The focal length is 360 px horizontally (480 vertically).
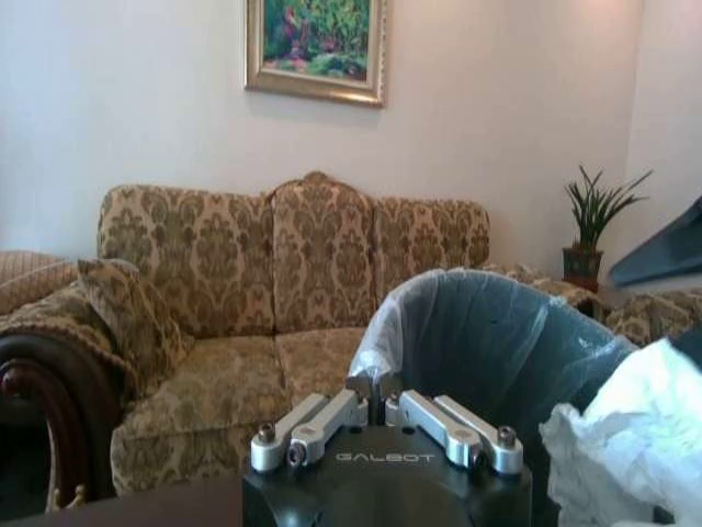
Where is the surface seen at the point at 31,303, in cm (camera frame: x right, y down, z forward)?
(-109.8, 9.6, 119.7)

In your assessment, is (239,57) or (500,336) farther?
(239,57)

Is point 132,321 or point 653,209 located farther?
point 653,209

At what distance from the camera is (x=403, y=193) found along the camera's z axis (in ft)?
7.51

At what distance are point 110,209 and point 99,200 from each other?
1.077ft

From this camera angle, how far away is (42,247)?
1.69 metres

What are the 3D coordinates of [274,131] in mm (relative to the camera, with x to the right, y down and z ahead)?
(-449, -567, 1993)

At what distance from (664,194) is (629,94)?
2.214ft

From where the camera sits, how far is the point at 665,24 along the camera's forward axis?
8.976ft

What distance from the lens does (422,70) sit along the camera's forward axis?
88.57 inches

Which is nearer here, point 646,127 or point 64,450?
point 64,450

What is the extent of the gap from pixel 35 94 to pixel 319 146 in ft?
4.42

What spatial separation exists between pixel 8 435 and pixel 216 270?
0.80 metres

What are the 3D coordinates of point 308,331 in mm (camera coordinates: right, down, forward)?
(-226, 238, 1743)

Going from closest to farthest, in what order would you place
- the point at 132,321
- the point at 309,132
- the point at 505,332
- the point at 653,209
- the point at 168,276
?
the point at 505,332
the point at 132,321
the point at 168,276
the point at 309,132
the point at 653,209

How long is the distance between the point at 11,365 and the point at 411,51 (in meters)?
2.16

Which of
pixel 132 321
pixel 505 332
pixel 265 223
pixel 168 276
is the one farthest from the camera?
pixel 265 223

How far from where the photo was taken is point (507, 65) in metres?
2.46

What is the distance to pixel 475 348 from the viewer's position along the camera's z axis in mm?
305

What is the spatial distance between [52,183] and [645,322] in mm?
2673

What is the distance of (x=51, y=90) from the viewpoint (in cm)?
164.9

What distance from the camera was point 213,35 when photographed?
184.1 cm

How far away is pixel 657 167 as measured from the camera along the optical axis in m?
2.84
